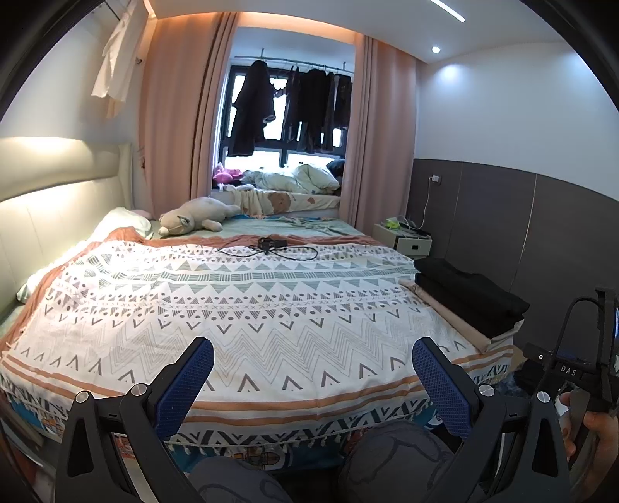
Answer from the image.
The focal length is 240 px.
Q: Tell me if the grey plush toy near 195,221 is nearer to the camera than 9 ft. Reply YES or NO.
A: YES
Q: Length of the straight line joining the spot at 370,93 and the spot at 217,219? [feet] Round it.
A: 5 ft
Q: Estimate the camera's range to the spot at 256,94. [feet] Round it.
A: 6 ft
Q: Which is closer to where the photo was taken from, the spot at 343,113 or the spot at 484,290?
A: The spot at 484,290
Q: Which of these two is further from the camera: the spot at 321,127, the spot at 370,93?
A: The spot at 321,127
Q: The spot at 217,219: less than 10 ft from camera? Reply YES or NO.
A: YES
